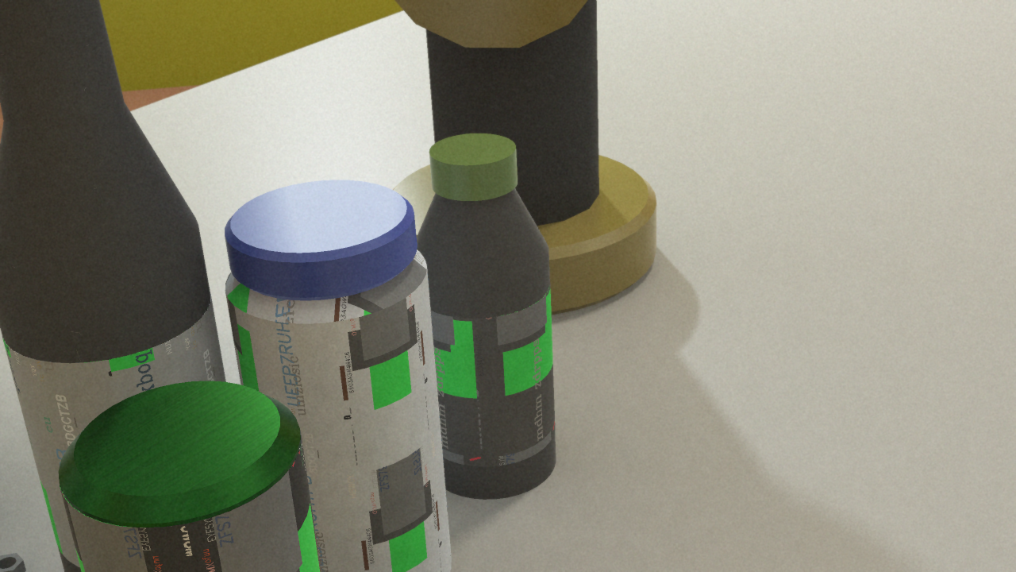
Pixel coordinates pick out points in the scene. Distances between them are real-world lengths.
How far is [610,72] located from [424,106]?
143mm

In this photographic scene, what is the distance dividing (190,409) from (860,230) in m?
0.46

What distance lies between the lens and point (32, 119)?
0.33 m

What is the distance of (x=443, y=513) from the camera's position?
0.42 meters

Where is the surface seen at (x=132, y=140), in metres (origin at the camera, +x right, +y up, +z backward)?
(-0.103, 0.040, -0.348)

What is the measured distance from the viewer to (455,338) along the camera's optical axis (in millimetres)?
446

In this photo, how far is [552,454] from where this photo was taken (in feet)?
1.60

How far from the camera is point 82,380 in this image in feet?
1.16

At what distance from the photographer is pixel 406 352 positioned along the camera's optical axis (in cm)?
37.5

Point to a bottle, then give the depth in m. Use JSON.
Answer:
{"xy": [488, 321], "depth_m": 0.441}

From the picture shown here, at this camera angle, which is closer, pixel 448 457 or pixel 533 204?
pixel 448 457

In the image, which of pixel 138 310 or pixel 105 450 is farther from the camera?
pixel 138 310

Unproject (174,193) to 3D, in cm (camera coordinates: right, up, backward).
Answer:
(-9.5, 2.6, -36.2)

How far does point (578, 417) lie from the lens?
1.715ft

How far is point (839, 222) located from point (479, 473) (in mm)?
295

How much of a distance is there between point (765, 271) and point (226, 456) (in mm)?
405

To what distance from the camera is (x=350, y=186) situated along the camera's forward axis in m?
0.39

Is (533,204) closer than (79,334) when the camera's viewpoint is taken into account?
No
